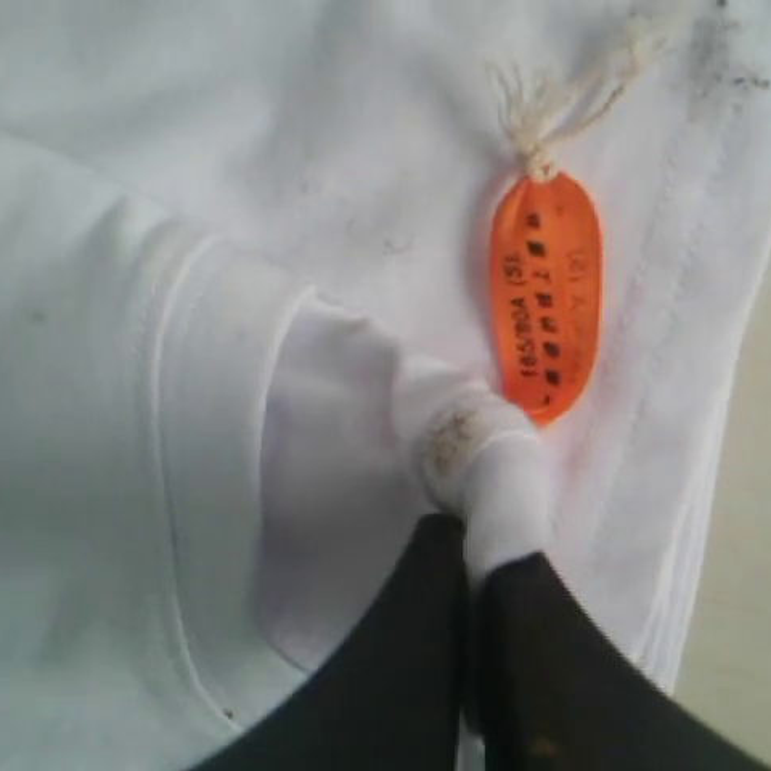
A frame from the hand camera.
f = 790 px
width of the orange neck tag at [546, 299]?
~1.9cm
Please tell me how long the orange neck tag at [546, 299] is.
~4.5cm
I'd like the distance from the camera to the orange neck tag at [546, 299].
~13.5cm
